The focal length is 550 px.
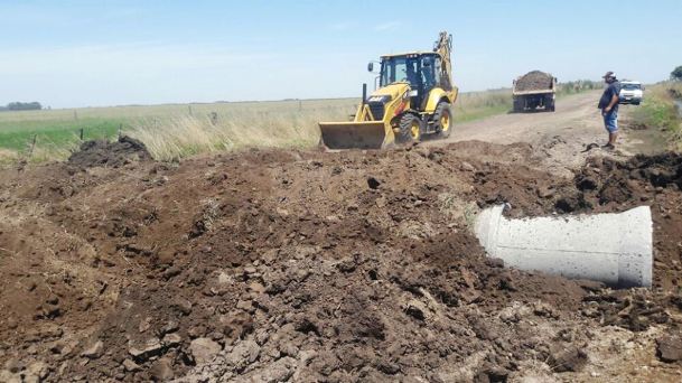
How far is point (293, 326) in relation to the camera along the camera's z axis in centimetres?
459

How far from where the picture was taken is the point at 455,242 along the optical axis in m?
5.91

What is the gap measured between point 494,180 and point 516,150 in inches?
191

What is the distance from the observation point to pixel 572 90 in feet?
215

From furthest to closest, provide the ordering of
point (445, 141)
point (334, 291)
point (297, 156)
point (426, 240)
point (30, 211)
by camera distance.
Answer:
point (445, 141) > point (297, 156) > point (30, 211) > point (426, 240) > point (334, 291)

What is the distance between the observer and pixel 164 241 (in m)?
6.24

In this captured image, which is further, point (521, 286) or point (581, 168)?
point (581, 168)

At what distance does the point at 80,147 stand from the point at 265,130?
6.33 meters

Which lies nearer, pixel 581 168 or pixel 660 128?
pixel 581 168

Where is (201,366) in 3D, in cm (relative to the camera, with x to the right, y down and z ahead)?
(-111, 138, 432)

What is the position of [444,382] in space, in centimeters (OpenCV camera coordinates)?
(76, 142, 406)

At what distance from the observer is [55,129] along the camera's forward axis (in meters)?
38.1

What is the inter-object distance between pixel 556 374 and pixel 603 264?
1651 millimetres

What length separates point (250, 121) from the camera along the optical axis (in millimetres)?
19312

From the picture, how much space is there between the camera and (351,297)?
484cm

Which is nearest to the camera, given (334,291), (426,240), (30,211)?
(334,291)

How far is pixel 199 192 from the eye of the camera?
7266mm

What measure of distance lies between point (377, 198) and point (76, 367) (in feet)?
12.4

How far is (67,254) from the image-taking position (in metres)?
5.80

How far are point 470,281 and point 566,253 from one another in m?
1.07

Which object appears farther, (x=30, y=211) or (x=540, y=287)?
(x=30, y=211)

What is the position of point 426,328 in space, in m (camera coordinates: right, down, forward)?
(0.72, 1.16, 4.64)

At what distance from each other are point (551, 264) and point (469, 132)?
15.5 m
